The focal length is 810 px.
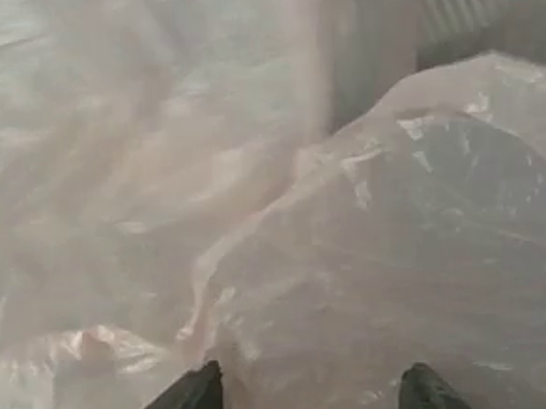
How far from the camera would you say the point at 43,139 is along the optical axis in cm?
18.0

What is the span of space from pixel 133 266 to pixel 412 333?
6.2cm

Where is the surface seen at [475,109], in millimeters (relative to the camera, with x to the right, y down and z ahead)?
(34, -16, 134)

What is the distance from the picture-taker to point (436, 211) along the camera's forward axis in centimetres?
13.7

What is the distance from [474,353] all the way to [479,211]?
2.5 cm

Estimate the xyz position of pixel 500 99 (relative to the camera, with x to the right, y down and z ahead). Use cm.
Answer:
(3.8, -1.7, 13.5)

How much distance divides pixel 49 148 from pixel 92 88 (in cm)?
1.6

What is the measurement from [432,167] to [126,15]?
0.256 feet

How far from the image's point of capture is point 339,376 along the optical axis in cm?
14.3

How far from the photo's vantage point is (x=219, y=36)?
0.563 feet

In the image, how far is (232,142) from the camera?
0.554 feet

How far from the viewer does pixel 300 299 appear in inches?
5.70

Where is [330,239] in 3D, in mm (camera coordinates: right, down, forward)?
(10, 6, 144)

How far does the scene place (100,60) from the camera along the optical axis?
0.18 meters

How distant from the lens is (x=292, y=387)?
5.67 inches

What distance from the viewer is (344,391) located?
0.14 meters
